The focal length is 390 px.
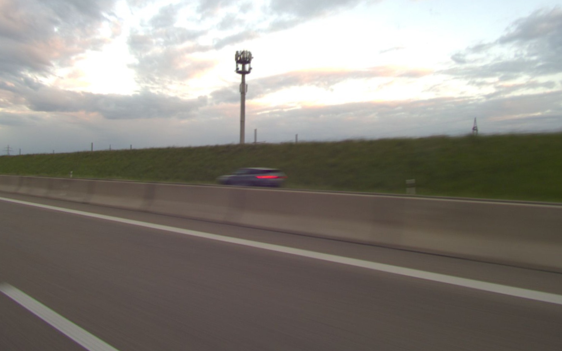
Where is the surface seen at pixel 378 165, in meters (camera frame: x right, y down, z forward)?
(7.59, -0.84, 31.19)

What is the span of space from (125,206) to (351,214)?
23.9 feet

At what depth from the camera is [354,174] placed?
3126cm

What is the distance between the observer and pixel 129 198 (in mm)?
11360

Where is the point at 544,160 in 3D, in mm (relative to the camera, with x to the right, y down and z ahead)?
(16240, -959, 25484)

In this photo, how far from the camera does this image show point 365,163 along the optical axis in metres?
31.8

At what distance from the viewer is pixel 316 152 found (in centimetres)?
3690

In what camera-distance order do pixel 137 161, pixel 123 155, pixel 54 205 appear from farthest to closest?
1. pixel 123 155
2. pixel 137 161
3. pixel 54 205

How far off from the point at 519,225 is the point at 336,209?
2.79 metres

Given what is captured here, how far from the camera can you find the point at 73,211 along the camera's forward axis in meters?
11.2

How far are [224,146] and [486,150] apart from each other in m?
28.1

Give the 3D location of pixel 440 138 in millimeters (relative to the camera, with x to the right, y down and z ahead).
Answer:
(12637, -2967, 32059)

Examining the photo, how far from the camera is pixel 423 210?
6410mm

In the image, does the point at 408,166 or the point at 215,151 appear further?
the point at 215,151

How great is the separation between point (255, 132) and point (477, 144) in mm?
42768

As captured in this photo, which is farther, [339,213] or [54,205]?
[54,205]

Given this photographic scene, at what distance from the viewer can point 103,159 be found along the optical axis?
60847 millimetres

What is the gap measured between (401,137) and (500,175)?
9739 millimetres

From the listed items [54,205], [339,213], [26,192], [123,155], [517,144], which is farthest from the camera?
[123,155]

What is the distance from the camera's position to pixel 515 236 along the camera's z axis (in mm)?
5649

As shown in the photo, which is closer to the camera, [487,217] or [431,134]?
[487,217]

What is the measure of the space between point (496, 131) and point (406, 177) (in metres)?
8.01

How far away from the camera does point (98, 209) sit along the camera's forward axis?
11.4 m
